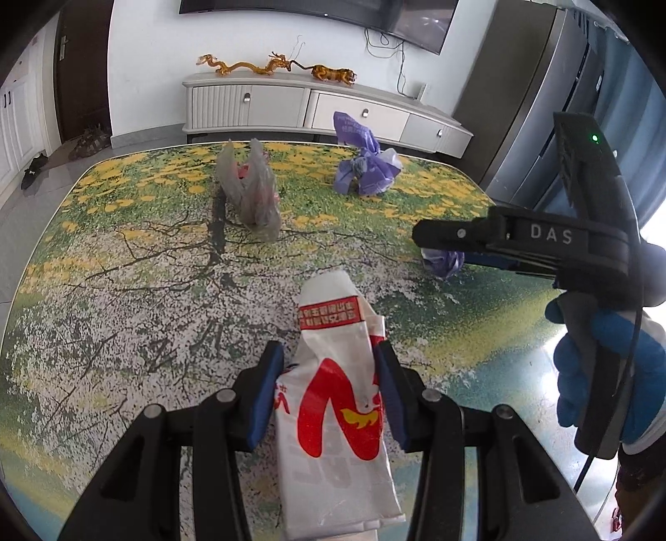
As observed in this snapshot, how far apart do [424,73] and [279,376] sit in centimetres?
196.5

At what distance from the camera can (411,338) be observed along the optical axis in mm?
153

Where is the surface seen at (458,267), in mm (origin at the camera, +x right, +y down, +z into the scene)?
(94, -10, 170)

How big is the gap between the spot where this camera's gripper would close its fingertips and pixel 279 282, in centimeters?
5.4

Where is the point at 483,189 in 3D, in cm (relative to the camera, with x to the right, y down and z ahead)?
(107.3, -63.1, 146.6)

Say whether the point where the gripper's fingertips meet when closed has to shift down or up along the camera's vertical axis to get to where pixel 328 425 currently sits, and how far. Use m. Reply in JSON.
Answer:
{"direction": "down", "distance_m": 0.027}

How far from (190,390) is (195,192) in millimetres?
170

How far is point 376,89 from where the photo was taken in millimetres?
1254

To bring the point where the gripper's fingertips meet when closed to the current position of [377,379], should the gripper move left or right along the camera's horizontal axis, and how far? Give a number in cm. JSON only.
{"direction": "right", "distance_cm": 2.2}

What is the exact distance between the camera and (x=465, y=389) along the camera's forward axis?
13.6cm

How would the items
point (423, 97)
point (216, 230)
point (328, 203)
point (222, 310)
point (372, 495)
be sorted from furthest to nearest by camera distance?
point (423, 97) > point (328, 203) > point (216, 230) > point (222, 310) > point (372, 495)

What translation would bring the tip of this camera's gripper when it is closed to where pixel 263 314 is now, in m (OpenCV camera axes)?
(-0.037, -0.015, 0.012)

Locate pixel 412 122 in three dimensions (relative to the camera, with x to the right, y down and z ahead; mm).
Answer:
(498, -952, 1271)

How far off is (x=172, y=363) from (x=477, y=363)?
189 mm

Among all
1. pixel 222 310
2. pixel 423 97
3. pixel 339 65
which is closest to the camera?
pixel 222 310

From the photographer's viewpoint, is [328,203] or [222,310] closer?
[222,310]

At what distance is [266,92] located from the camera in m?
0.948

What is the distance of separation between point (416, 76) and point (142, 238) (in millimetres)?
1890

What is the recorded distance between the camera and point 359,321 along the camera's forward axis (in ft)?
0.382

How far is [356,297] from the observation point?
12.0cm

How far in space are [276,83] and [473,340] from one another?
1.290 meters

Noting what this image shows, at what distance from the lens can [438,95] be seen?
139.7 centimetres

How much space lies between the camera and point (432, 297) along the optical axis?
0.179m

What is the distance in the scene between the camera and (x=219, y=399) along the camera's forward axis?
0.243 ft

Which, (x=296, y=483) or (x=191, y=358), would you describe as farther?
(x=191, y=358)

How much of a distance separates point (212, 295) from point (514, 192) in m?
2.163

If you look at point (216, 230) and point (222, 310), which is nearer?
point (222, 310)
